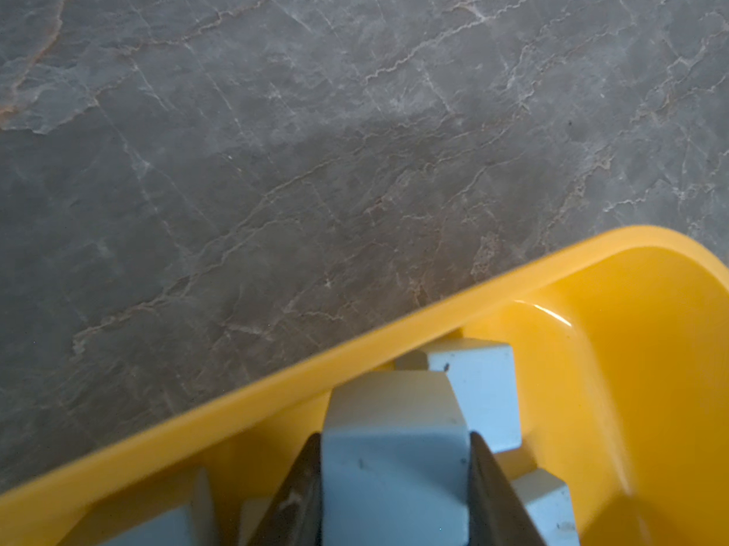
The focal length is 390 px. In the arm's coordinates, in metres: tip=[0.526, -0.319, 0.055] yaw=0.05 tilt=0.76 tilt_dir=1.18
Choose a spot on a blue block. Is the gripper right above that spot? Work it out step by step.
Blue block: at (392, 471)
Where the gripper would land: (393, 440)
Offset right in the picture ≈ -0.006 m
Offset up in the picture ≈ -0.001 m
Picture right, in the arm's axes = (cos(yaw), sin(yaw)) = (cos(0.05), sin(0.05)) = (0.999, 0.050)
Picture up, in the arm's axes = (-sin(yaw), cos(yaw)) = (-0.050, 0.999)
Move = offset right × picture right + offset up × picture up = -0.006 × (0.999, 0.050) + (-0.001) × (-0.050, 0.999) = (-0.006, -0.001) m
New position = tip + move = (0.526, -0.319) + (-0.006, -0.001) = (0.520, -0.320) m
Length of the move = √((-0.006)² + (-0.001)²) = 0.006 m
Lined up (within 0.02 m)? 0.006 < 0.02, so yes
